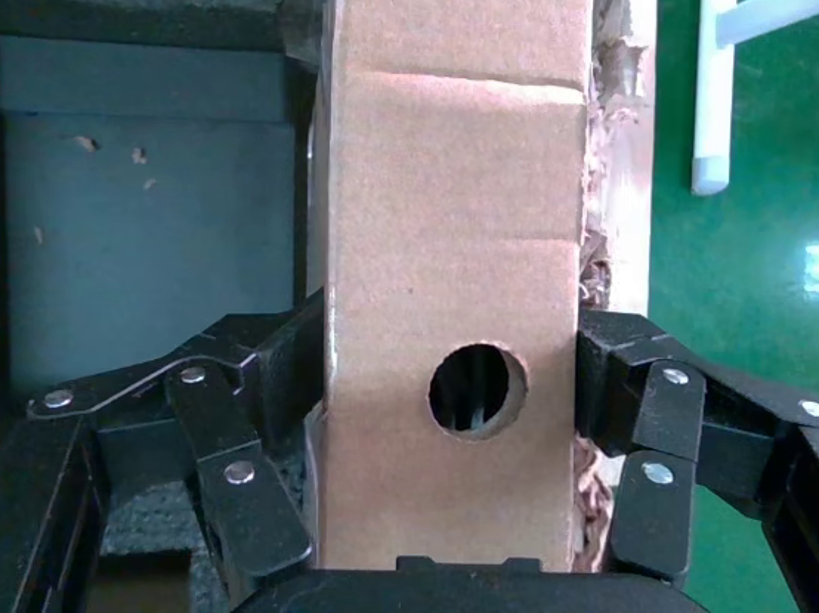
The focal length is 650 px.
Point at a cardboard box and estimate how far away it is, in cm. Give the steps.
Location: (457, 15)
Edges: (326, 238), (578, 248)
Apparent size = √((578 − 326)² + (248 − 238)²) = 252 px
Real size ≈ 5.0 cm
Distance = focal length × real size ÷ apparent size = 650 × 5.0 ÷ 252 = 12.9 cm
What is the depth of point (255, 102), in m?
0.369
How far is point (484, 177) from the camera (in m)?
0.127
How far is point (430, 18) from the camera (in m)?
0.123
